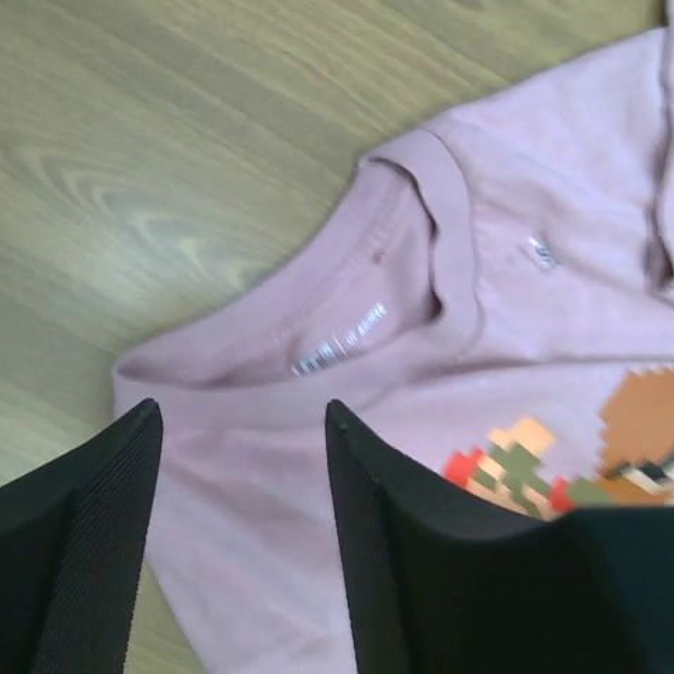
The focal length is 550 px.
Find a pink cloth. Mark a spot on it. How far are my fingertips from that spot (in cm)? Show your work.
Where the fingertips would meet: at (239, 413), depth ≈ 14.9 cm
Pink cloth: at (510, 256), depth ≈ 25.1 cm
Ahead = object depth − fingertip depth = 25.1 − 14.9 = 10.2 cm
Right of the fingertips ≈ 11.9 cm
Down from the fingertips ≈ -5.9 cm
Straight-line distance = √(ahead² + right² + down²) = √(10.2² + 11.9² + (-5.9)²) = 16.7 cm
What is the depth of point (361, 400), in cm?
24.9
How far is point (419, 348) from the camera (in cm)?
24.7
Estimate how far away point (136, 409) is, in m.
0.14
